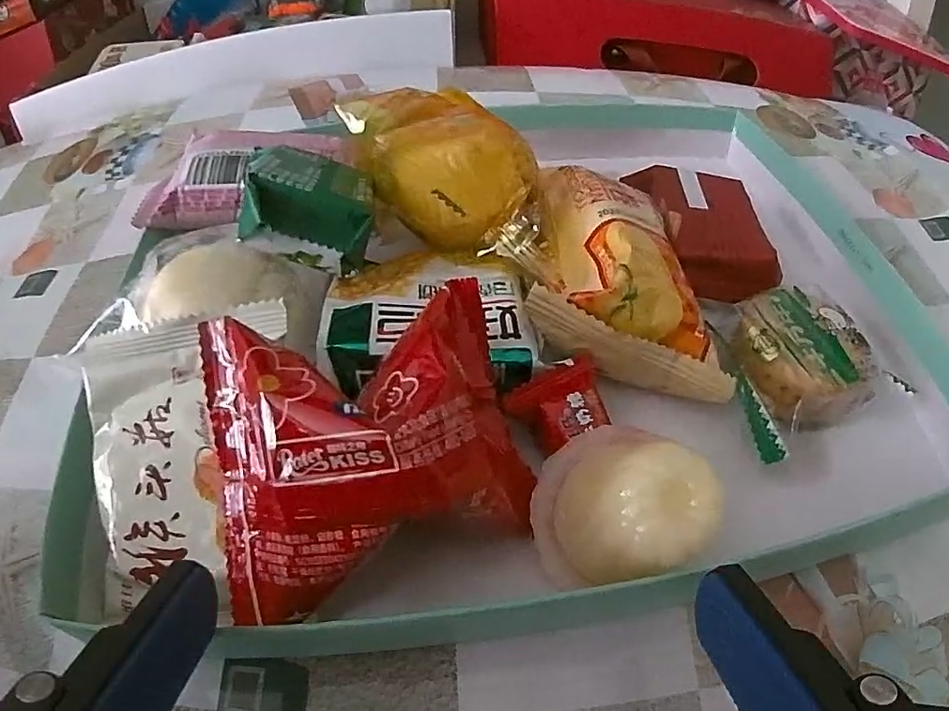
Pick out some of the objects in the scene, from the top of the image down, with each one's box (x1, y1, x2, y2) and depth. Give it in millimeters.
- yellow wrapped snack: [339, 89, 538, 253], 162 mm
- pink snack package: [132, 130, 347, 230], 208 mm
- green snack package: [237, 146, 374, 272], 157 mm
- yellow wrapped snack: [538, 166, 710, 360], 159 mm
- green snack package: [317, 252, 541, 399], 166 mm
- red snack bag: [199, 280, 534, 624], 114 mm
- white snack bag: [79, 300, 286, 625], 134 mm
- red snack bag: [502, 355, 611, 456], 153 mm

